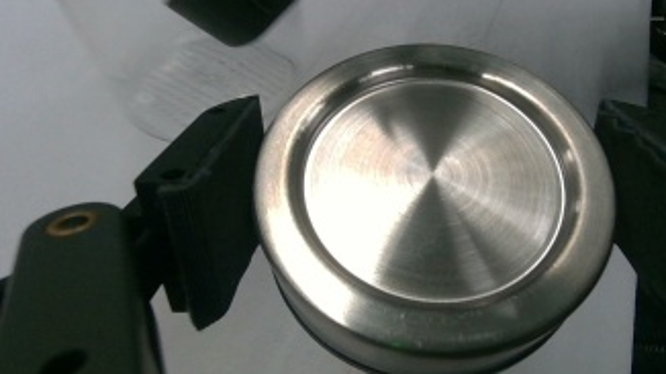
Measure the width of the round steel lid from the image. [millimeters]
66 millimetres
